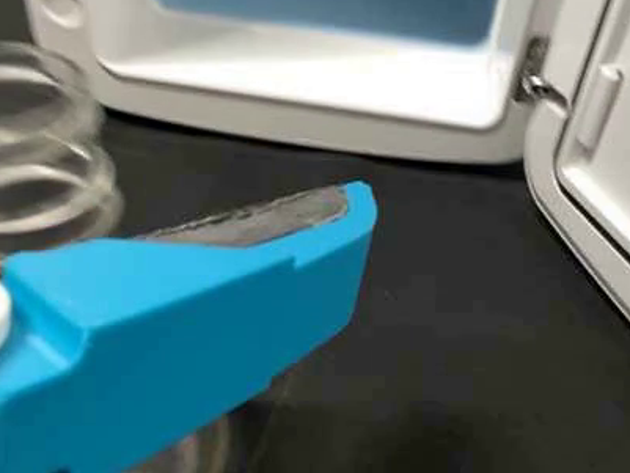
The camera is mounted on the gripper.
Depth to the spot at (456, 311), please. 27.9cm.
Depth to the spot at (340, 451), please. 22.9cm.
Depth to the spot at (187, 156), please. 35.5cm.
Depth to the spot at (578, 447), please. 23.4cm.
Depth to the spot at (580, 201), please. 29.2cm.
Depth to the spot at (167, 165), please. 34.8cm.
